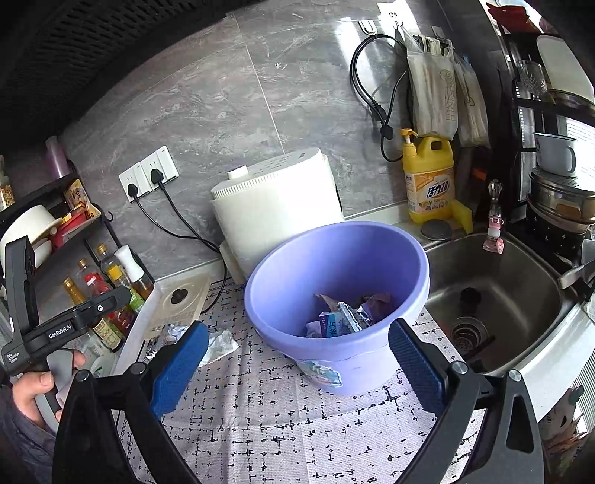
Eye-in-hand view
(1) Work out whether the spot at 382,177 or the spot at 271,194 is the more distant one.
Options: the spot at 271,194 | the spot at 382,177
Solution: the spot at 382,177
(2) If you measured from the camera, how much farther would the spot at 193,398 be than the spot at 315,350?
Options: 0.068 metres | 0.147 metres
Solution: 0.147 metres
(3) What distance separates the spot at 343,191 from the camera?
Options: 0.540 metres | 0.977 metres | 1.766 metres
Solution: 0.540 metres
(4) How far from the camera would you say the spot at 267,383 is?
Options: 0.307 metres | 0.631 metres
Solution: 0.307 metres
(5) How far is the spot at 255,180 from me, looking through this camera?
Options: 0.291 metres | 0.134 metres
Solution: 0.291 metres
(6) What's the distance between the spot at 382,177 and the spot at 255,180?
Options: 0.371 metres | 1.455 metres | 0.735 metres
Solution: 0.371 metres
